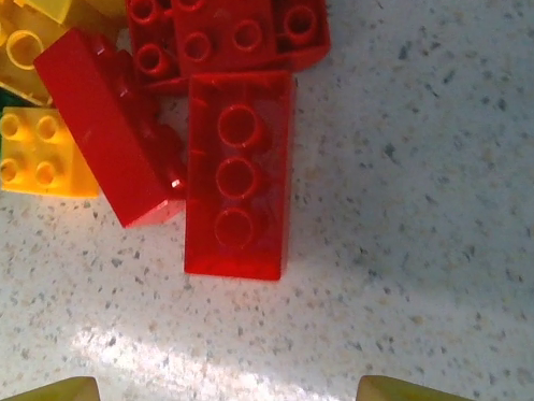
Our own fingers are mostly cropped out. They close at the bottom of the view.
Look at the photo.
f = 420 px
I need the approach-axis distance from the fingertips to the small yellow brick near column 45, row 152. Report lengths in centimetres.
8.3 centimetres
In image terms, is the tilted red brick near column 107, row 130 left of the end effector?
yes
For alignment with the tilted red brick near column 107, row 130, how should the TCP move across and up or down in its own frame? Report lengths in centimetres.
left by 3.7 centimetres, then up by 4.5 centimetres
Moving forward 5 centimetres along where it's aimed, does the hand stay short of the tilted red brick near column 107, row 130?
yes
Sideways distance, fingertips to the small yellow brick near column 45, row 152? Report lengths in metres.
left by 0.065 metres
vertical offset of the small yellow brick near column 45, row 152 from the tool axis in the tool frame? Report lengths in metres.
up by 0.034 metres
